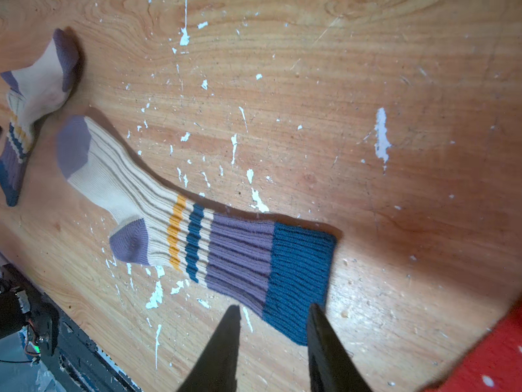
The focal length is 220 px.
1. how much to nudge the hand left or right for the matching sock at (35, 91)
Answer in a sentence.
To line the gripper up with the matching sock at (35, 91), it needs to move 0.322 m to the left.
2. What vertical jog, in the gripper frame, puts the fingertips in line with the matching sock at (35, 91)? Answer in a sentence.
The up/down move of the end effector in its own frame that lines it up with the matching sock at (35, 91) is 0.068 m up.
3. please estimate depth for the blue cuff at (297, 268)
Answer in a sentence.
Relative to the camera, the blue cuff at (297, 268) sits at a depth of 0.149 m.
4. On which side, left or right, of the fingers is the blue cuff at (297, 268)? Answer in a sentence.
Horizontally, the blue cuff at (297, 268) is offset from the gripper to the right.
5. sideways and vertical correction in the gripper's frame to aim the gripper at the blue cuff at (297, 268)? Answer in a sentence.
The sideways and vertical offset from the gripper's axis to the blue cuff at (297, 268) is 0.015 m to the right and 0.022 m down.
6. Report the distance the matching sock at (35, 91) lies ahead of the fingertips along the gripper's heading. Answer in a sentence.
The fingertips would draw level with the matching sock at (35, 91) after a forward move of 0.251 m.
